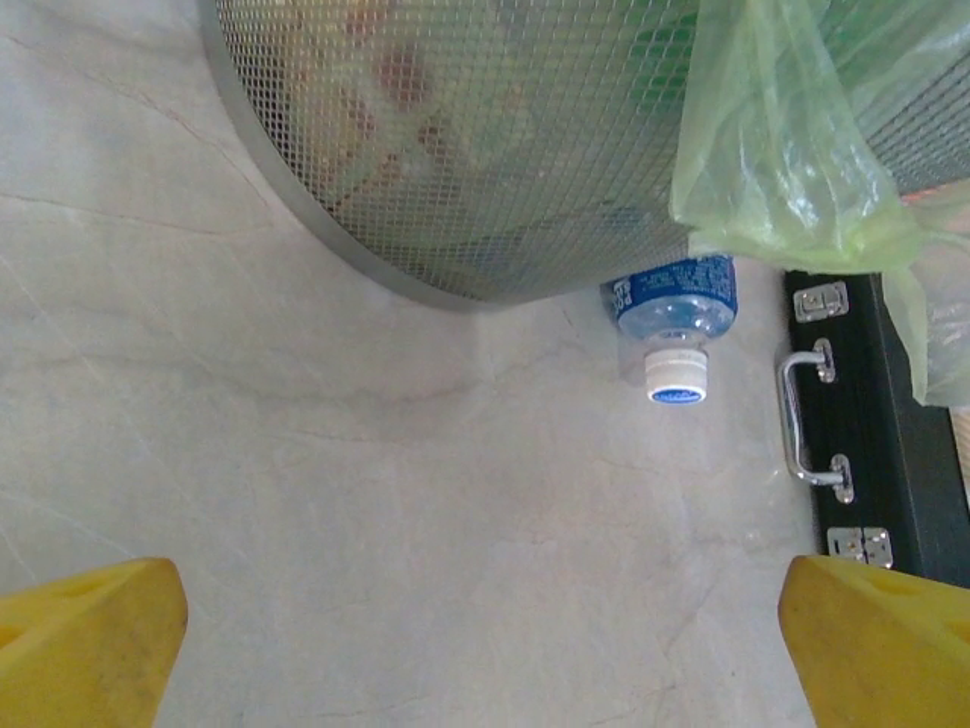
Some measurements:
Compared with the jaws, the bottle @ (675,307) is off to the right.
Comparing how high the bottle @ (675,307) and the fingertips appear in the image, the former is higher.
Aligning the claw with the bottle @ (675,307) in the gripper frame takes 100 mm right and 33 mm down.
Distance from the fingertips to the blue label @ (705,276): 248 mm.
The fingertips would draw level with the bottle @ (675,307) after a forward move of 215 mm.
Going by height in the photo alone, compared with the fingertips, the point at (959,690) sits lower.
